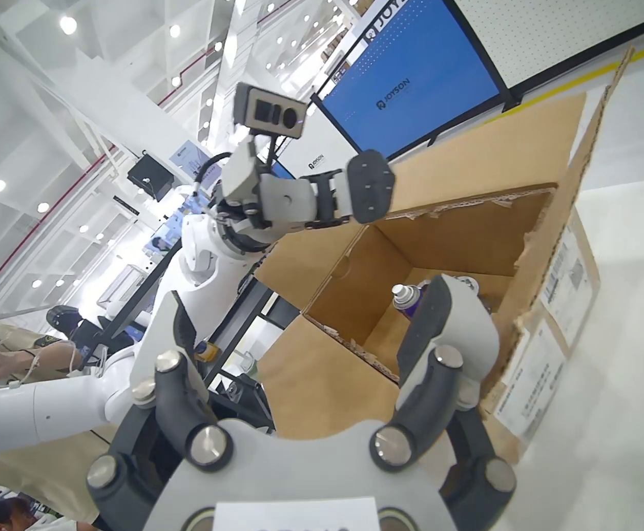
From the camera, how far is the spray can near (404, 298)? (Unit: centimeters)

36 centimeters from the camera.

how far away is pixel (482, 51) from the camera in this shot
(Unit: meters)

I'd say 1.71 meters.

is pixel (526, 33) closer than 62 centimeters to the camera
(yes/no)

No

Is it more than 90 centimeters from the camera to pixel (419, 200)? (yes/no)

No

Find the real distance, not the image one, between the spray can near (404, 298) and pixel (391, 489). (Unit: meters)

Approximately 0.32 meters.

